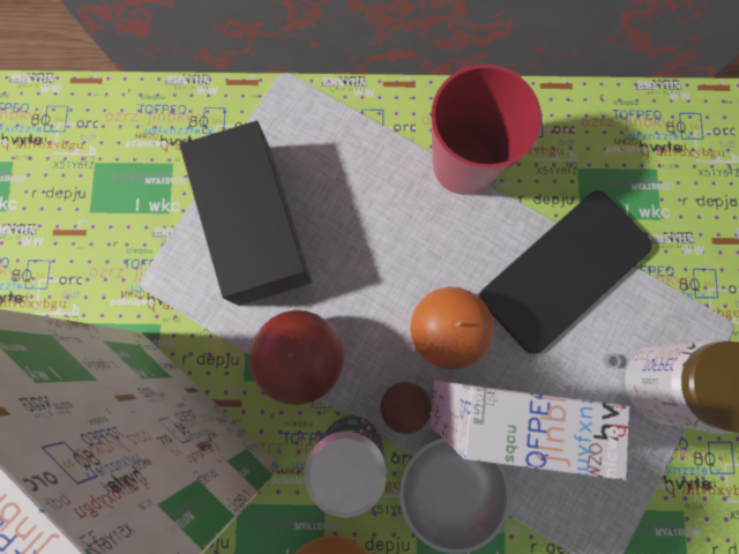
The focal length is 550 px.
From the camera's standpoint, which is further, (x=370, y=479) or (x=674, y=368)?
(x=674, y=368)

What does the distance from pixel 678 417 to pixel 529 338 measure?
12.8cm

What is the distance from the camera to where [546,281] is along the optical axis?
49.6 cm

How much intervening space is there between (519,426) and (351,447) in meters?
0.109

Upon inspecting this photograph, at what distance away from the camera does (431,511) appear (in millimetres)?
467

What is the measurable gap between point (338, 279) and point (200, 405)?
6.35 inches

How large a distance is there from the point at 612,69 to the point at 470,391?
91.1 cm

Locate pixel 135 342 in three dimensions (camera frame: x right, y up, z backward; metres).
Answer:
(-0.196, -0.055, -0.459)

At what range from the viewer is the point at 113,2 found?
2.747 feet

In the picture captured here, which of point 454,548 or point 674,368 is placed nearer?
point 674,368

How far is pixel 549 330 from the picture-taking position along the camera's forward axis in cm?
48.9

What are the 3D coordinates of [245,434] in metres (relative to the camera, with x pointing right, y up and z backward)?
(-0.108, -0.138, -0.477)

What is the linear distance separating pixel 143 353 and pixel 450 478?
0.280 meters

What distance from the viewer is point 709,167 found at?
52.4cm

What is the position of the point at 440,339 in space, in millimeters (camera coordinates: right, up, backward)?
(56, -50, -435)

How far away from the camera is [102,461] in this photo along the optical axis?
254 millimetres

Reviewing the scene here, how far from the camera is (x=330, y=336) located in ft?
1.445

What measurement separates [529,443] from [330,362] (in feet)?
0.584

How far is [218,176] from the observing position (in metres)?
0.462

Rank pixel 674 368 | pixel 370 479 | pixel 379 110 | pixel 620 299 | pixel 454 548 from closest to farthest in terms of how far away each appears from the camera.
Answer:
pixel 370 479, pixel 674 368, pixel 454 548, pixel 620 299, pixel 379 110

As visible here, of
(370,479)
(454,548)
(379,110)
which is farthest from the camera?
(379,110)

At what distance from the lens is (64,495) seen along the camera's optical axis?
0.211 metres
